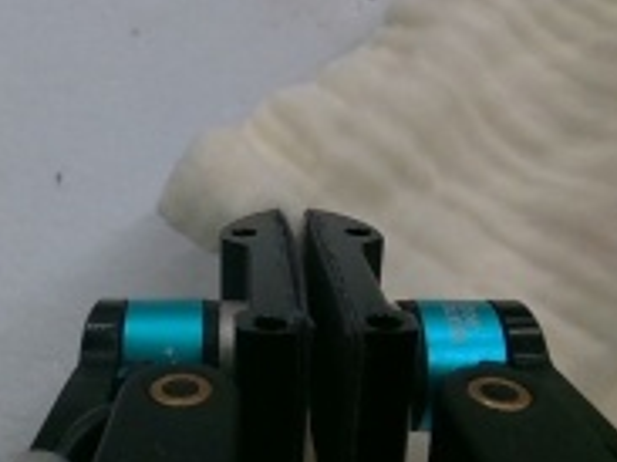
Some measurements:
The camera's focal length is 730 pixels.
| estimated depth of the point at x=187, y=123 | 0.168 metres |
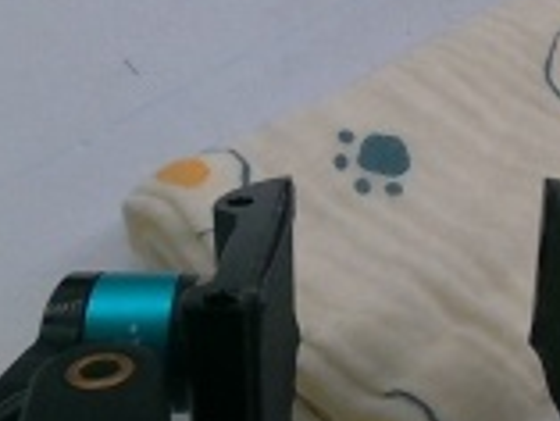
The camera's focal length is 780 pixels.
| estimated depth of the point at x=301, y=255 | 0.128 metres |
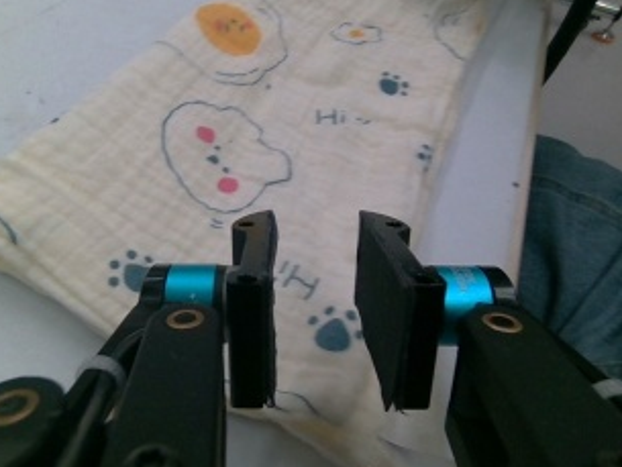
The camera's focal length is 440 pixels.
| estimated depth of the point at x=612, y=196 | 0.355 metres |
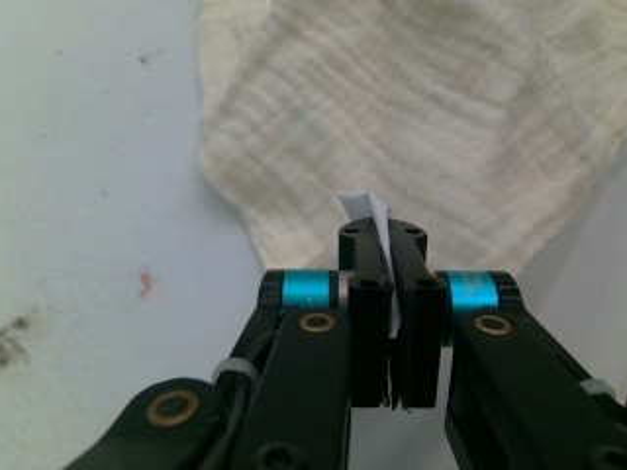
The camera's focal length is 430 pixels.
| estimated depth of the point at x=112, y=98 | 0.227 metres |
